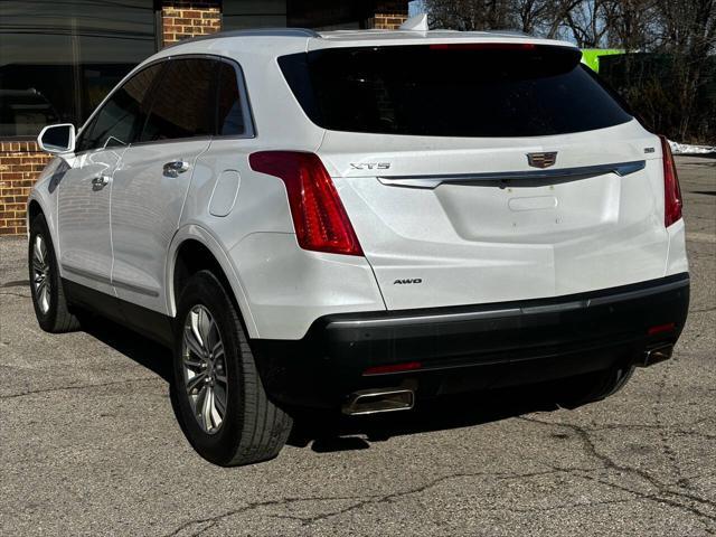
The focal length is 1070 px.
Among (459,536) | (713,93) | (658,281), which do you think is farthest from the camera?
(713,93)

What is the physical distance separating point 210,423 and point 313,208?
1182mm

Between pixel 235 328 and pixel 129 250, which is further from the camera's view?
pixel 129 250

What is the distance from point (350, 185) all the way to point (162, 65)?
200 centimetres

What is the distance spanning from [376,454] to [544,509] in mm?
895

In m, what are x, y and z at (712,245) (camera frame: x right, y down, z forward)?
(3.56, -0.23, 10.77)

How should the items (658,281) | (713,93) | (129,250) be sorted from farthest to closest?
(713,93), (129,250), (658,281)

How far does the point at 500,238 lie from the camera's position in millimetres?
3955

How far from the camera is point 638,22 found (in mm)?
36344

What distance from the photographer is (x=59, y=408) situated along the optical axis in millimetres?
5320

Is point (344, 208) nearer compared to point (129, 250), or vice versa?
point (344, 208)

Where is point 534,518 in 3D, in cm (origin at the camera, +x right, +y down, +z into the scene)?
(63, 89, 382)

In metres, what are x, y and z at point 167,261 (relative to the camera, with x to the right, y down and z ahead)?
(-0.84, -0.03, 4.73)

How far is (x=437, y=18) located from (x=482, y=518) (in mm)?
39066

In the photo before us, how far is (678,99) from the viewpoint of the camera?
101ft

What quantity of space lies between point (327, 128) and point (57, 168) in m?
3.06

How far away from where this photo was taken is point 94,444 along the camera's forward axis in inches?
187

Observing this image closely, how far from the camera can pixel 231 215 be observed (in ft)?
13.6

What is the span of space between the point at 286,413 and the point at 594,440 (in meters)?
1.42

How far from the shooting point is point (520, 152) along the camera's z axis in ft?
13.0

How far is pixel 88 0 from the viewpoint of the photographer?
13.1m

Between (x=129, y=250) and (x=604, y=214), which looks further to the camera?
(x=129, y=250)

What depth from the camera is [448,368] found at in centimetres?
387
